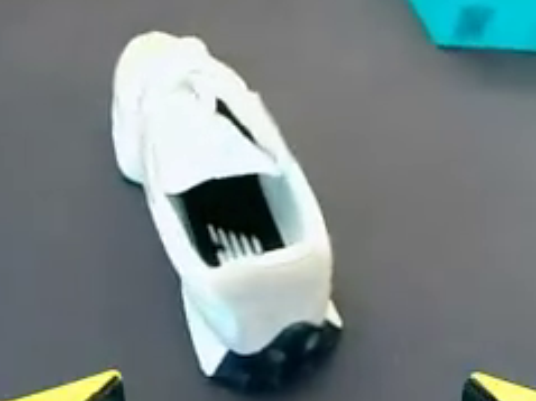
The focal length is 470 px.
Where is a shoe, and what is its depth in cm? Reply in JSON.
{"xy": [232, 202], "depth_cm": 26.5}
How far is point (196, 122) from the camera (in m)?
0.271
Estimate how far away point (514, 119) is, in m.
0.442
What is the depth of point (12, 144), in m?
0.368
